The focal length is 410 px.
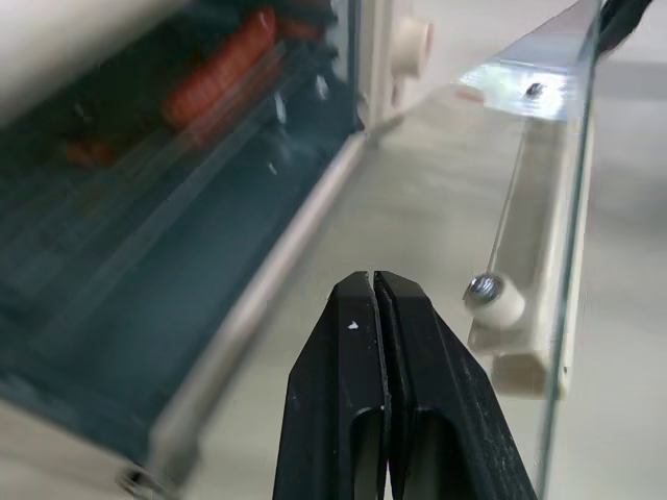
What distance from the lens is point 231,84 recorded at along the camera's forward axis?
21.2cm

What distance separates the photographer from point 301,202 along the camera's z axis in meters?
0.259

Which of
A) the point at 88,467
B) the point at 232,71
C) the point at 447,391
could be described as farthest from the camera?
the point at 232,71

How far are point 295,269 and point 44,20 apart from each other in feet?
0.622

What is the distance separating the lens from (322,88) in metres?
0.274

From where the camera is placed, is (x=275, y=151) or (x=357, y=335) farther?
(x=275, y=151)

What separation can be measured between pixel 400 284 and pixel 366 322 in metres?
0.015

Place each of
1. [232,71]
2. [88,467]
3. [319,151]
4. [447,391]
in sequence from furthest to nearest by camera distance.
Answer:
1. [319,151]
2. [232,71]
3. [88,467]
4. [447,391]

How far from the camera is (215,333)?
20.6 centimetres

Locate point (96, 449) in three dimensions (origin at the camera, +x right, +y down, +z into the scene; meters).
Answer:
(-0.081, 0.068, 0.139)

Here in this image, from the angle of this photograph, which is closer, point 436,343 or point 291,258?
point 436,343

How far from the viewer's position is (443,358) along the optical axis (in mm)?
66

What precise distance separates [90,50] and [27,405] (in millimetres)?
101

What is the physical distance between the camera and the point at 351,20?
0.238 meters

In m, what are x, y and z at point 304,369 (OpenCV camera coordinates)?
(-0.005, 0.019, 0.066)

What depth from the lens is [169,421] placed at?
0.579 ft

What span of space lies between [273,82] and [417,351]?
21.2cm

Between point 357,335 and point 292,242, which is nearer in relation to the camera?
point 357,335

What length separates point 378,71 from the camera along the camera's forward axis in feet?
0.879

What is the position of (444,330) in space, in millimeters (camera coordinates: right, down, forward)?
(19, 14, 72)

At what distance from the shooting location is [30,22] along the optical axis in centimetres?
7.2

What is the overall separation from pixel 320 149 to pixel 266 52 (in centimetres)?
8.5

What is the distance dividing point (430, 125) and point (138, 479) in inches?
12.16
